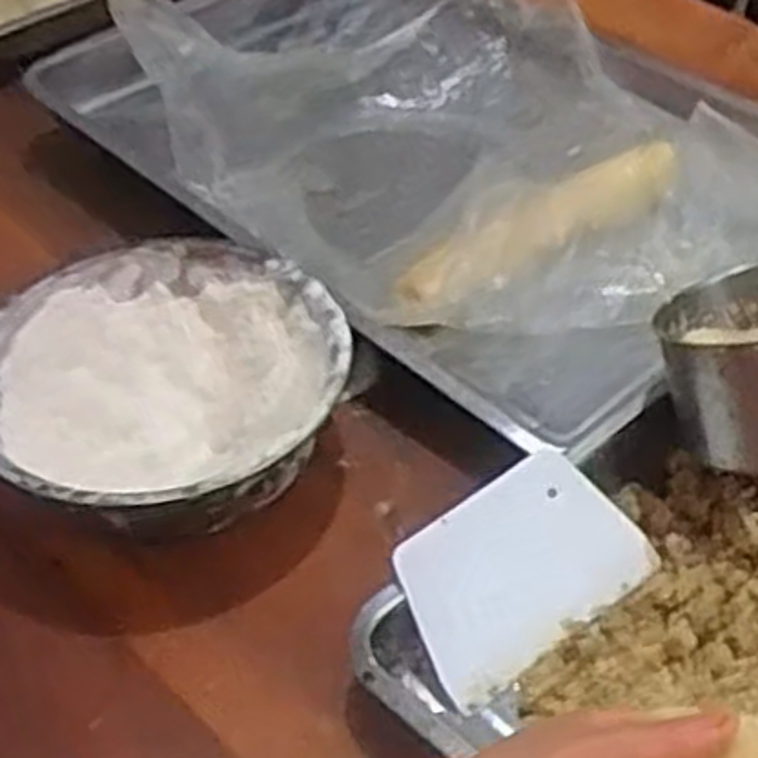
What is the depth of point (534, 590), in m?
0.669
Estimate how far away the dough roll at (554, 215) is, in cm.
87.5
